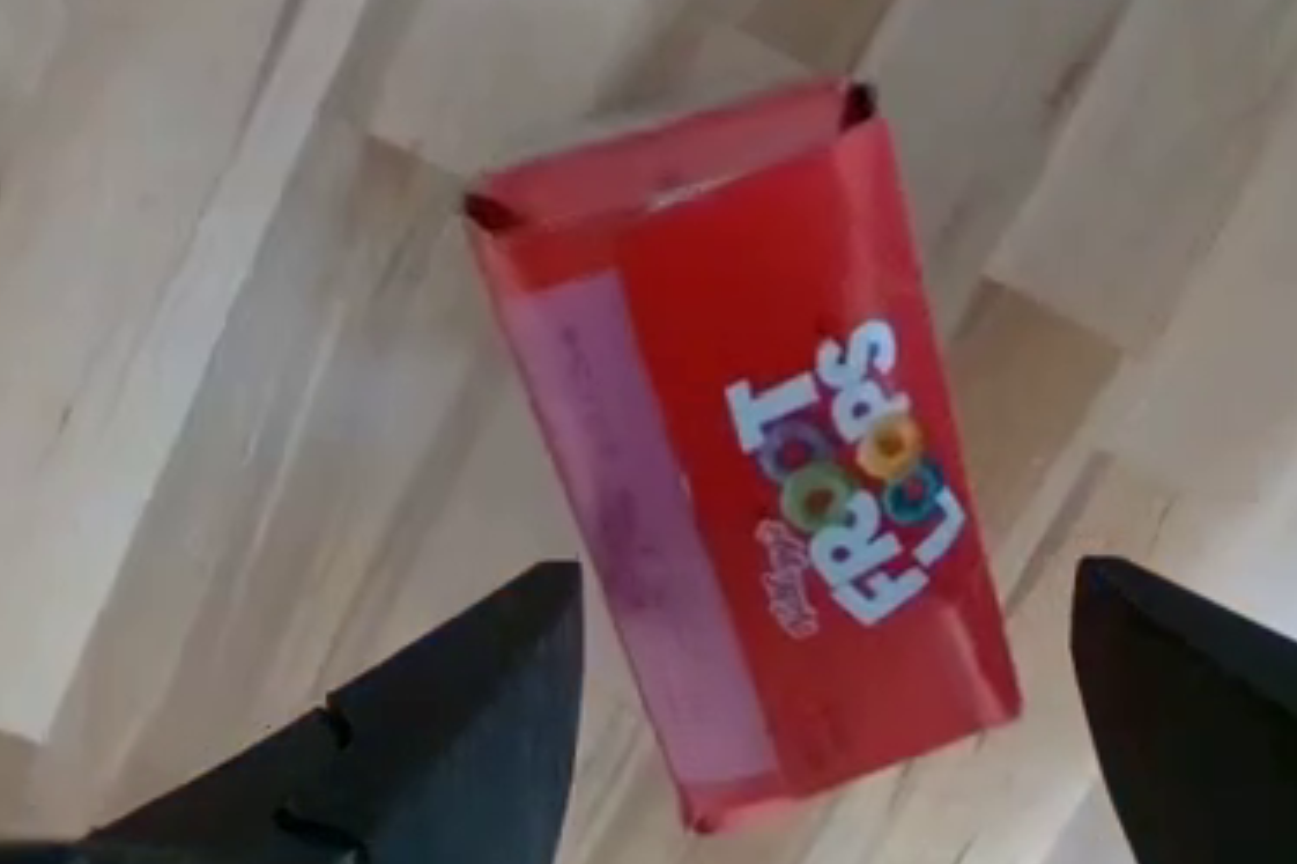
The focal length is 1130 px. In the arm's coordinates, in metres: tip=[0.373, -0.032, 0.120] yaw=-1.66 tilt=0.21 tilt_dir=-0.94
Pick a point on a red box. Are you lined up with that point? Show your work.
Red box: pixel (695, 251)
Where the gripper would land: (841, 593)
Error right in the image ~ -0.015 m
Error up in the image ~ 0.034 m
Image right, in the arm's axes = (cos(yaw), sin(yaw)) = (cos(-1.66), sin(-1.66)) = (-0.089, -0.996)
Image up, in the arm's axes = (-sin(yaw), cos(yaw)) = (0.996, -0.089)
Move = error right * image right + error up * image up = -0.015 * (-0.089, -0.996) + 0.034 * (0.996, -0.089) = (0.035, 0.012) m
Goal = tip + move = (0.373, -0.032) + (0.035, 0.012) = (0.408, -0.020) m
Distance to move = sqrt(0.035**2 + 0.012**2) = 0.037 m
Lined up (within 0.02 m)? 0.037 >= 0.02, so no
